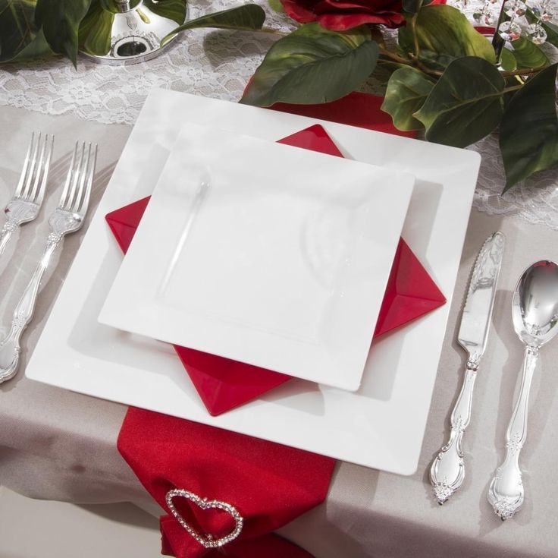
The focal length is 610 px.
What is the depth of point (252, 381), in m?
0.53
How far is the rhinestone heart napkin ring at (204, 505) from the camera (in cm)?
53.8
